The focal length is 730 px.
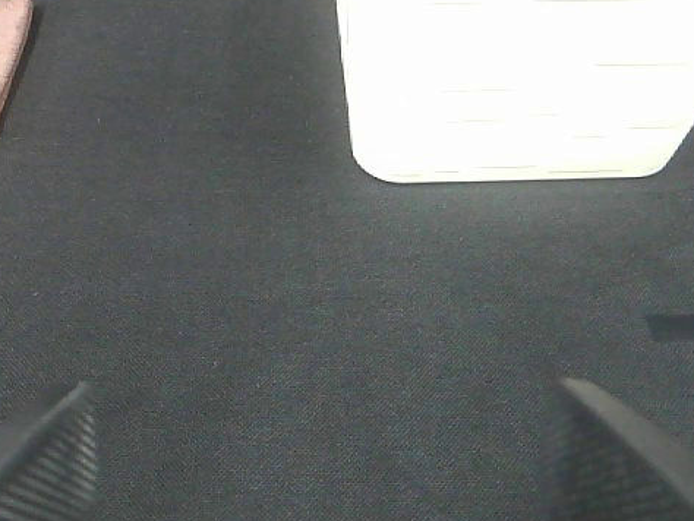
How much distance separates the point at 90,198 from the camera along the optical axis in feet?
1.514

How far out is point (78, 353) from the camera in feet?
1.289

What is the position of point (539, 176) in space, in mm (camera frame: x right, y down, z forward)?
(126, -55, 484)

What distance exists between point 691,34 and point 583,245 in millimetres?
131

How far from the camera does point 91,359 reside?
0.391m

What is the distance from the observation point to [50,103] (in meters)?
0.515

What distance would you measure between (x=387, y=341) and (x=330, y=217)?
96 mm

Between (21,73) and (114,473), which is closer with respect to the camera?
(114,473)

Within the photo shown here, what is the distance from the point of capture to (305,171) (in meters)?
0.485

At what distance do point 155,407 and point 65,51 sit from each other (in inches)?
12.40

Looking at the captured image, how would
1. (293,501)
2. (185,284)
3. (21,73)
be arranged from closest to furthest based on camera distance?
(293,501) → (185,284) → (21,73)

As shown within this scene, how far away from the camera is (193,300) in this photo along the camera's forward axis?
0.417 m

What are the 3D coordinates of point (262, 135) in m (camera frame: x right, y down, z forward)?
(-0.058, -0.087, 0.505)

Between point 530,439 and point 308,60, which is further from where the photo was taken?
point 308,60

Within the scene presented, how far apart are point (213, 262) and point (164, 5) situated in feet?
0.894

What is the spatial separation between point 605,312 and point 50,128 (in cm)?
37.9

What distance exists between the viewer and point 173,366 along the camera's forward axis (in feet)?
1.282

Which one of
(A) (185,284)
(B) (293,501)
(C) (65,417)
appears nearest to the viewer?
(C) (65,417)

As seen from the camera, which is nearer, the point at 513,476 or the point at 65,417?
the point at 65,417

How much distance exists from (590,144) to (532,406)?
0.174 m

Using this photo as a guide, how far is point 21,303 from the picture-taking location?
41.1cm

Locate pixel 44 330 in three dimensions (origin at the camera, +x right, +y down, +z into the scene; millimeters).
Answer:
(-167, 38, 401)

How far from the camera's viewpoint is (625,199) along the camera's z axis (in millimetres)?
483
